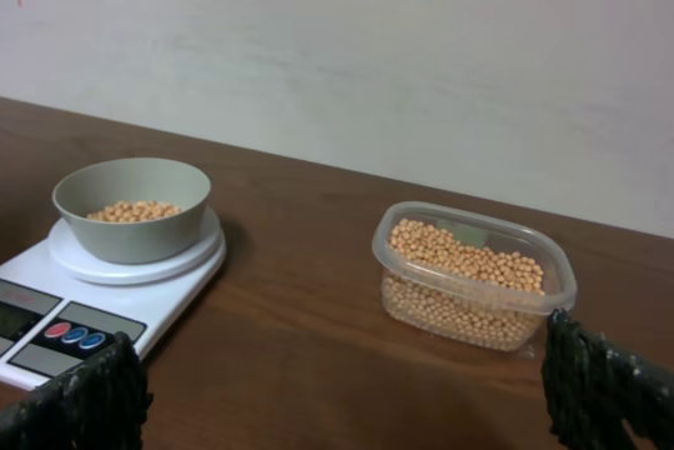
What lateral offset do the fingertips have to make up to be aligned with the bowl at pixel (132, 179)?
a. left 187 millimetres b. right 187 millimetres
a
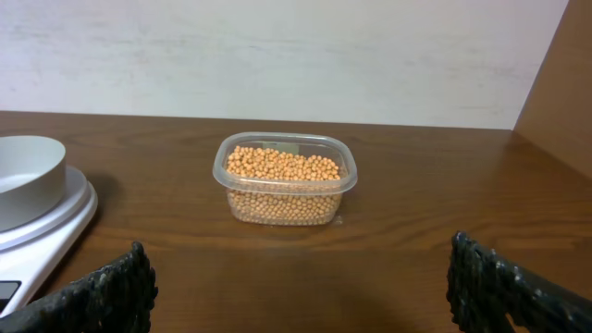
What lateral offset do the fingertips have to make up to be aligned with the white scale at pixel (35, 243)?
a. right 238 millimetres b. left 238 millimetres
b
